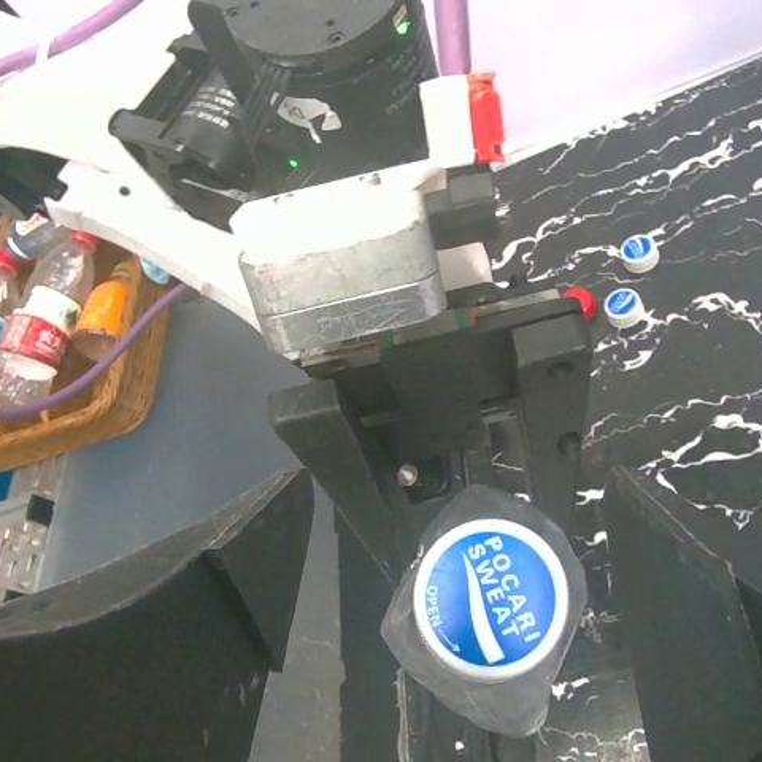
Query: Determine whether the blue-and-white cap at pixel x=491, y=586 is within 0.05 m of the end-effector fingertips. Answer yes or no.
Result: yes
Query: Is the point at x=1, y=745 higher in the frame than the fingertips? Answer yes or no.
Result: no
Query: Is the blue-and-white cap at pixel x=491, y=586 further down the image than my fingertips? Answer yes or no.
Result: yes
